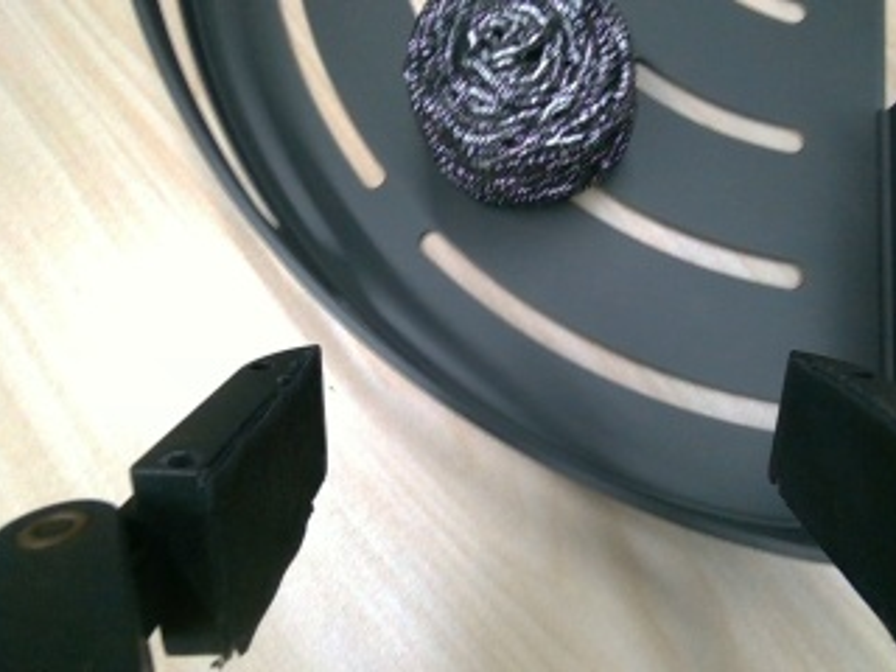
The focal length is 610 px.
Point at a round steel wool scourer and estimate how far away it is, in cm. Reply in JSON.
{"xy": [522, 65], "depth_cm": 14.3}
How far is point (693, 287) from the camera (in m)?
0.173
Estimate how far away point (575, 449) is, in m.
0.169
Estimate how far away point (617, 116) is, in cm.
14.7
